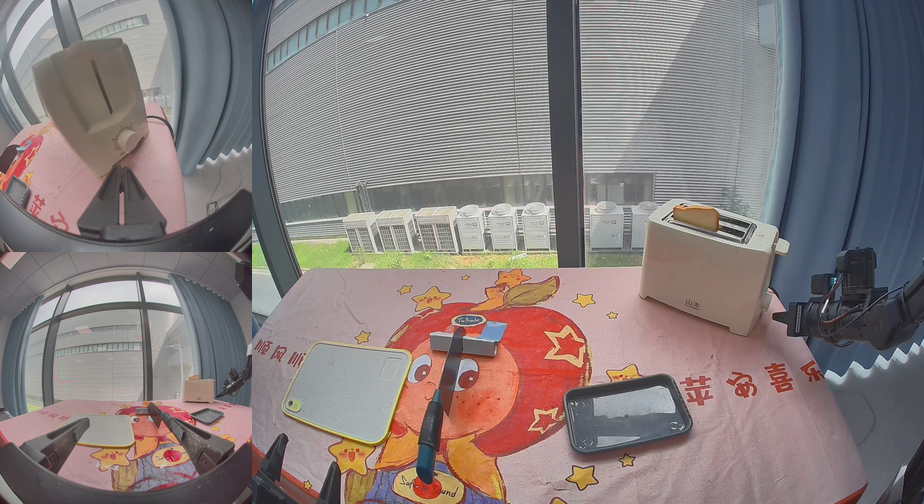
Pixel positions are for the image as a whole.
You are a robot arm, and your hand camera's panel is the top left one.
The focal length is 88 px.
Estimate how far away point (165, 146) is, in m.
0.135
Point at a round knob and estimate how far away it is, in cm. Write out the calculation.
Location: (127, 140)
Edge pixels: (121, 148), (134, 131)
Size in pixels = √((134 − 121)² + (148 − 131)²) = 21 px
Physical size ≈ 2.7 cm
Distance = focal length × physical size ÷ size in pixels = 88 × 2.7 ÷ 21 = 11.3 cm
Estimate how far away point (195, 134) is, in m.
0.397
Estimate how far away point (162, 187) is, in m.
0.086
